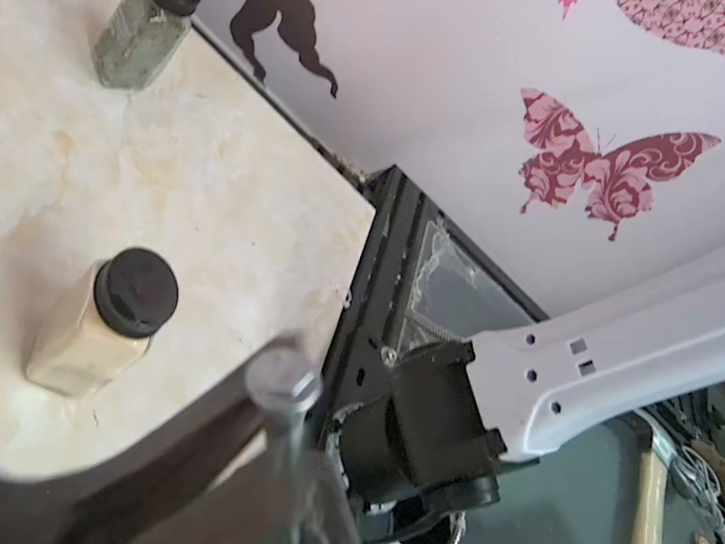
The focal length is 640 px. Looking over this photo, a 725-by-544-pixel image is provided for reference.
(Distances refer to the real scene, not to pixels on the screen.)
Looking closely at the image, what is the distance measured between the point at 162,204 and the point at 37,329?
0.139 m

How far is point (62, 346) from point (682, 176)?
0.586 metres

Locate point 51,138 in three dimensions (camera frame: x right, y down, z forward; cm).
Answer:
(-22.9, -9.1, 43.4)

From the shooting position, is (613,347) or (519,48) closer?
(613,347)

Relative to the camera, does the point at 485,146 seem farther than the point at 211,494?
Yes

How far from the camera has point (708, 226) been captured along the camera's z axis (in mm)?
695

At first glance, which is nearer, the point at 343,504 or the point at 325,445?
the point at 343,504

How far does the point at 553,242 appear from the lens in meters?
0.753

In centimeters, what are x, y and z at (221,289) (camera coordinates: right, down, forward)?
(-11.1, 1.0, 49.6)

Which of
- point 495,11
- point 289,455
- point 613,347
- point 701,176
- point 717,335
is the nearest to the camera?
point 289,455

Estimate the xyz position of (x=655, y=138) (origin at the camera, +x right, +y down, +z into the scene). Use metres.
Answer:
(0.276, -0.126, 0.645)

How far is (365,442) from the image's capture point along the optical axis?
0.472 meters

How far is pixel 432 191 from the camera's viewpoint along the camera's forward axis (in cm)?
74.5

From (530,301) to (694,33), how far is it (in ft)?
1.108

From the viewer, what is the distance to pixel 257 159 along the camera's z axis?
58.3 centimetres

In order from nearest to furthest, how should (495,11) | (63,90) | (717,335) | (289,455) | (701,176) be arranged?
1. (289,455)
2. (717,335)
3. (63,90)
4. (495,11)
5. (701,176)

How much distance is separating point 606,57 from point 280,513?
1.991 feet

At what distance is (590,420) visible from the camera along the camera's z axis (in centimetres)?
39.4

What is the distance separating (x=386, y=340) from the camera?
0.597m

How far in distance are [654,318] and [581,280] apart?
1.374 feet

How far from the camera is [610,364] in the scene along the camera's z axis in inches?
14.97

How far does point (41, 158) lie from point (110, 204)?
0.058 meters

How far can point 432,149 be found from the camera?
70.9 centimetres
